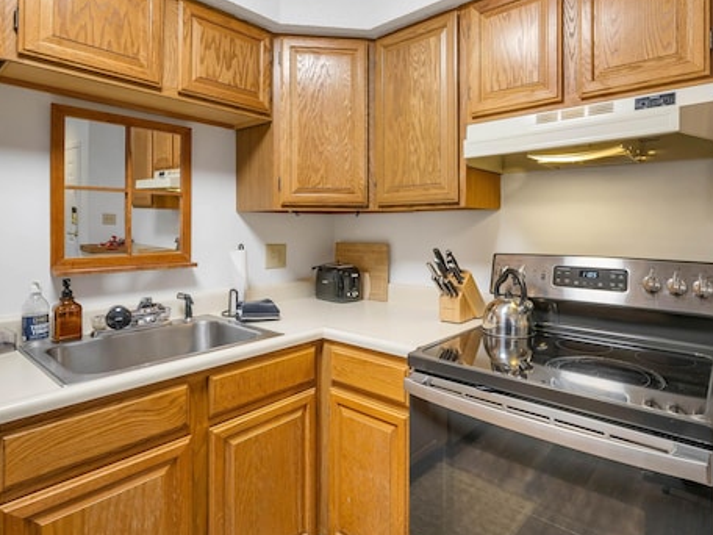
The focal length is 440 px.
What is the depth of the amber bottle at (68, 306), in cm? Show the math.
Edges: (68, 277), (67, 342)
Actual size ≈ 21.2 cm
Size in the image = sqrt((68 - 67)^2 + (342 - 277)^2) = 65 px
Distance = focal length * actual size / size in the image = 440 * 21.2 / 65 = 143.5 cm
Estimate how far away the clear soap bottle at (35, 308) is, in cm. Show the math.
Edges: (35, 281), (35, 341)
Actual size ≈ 19.2 cm
Size in the image = 341 - 281 = 60 px
Distance = focal length * actual size / size in the image = 440 * 19.2 / 60 = 140.8 cm
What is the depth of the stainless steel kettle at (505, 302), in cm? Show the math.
Edges: (508, 267), (508, 338)
Actual size ≈ 24.9 cm
Size in the image = 338 - 267 = 71 px
Distance = focal length * actual size / size in the image = 440 * 24.9 / 71 = 154.3 cm
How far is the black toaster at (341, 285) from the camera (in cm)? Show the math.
Edges: (314, 283), (363, 283)
Actual size ≈ 23.7 cm
Size in the image = 363 - 314 = 49 px
Distance = focal length * actual size / size in the image = 440 * 23.7 / 49 = 212.8 cm
